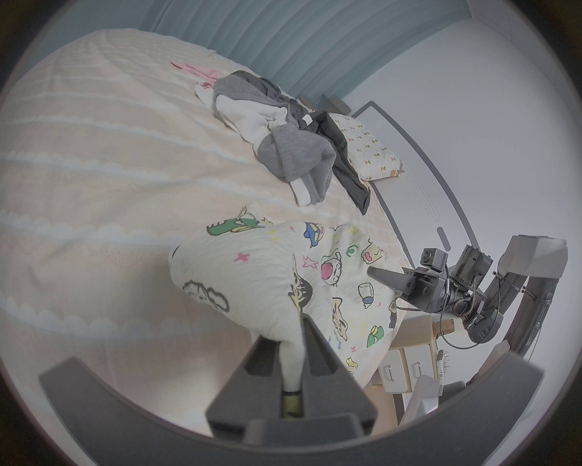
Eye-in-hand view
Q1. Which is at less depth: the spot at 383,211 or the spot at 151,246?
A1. the spot at 151,246

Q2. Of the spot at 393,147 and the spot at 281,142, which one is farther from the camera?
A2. the spot at 393,147

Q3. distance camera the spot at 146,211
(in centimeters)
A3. approx. 11.6 cm

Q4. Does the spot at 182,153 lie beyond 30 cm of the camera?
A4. nope

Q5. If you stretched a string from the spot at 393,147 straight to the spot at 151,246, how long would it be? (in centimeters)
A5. approx. 137.8 cm

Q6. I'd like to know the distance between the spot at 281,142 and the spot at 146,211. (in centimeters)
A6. approx. 22.1 cm

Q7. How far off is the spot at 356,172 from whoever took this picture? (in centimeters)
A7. approx. 56.5 cm

